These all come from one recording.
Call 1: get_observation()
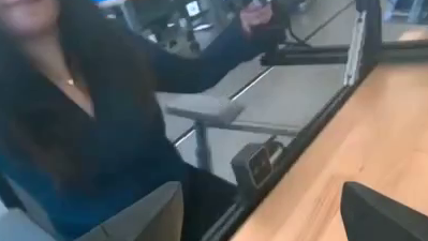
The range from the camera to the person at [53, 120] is 0.508m.
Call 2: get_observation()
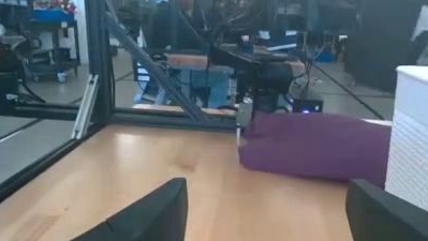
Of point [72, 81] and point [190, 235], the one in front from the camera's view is point [190, 235].
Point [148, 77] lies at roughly 0.831m from the camera.
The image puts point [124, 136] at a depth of 0.711m.
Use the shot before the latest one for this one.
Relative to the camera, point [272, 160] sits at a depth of 0.468m.
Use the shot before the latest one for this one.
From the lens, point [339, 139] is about 0.495m away.
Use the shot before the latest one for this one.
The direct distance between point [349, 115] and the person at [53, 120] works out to 0.447m.
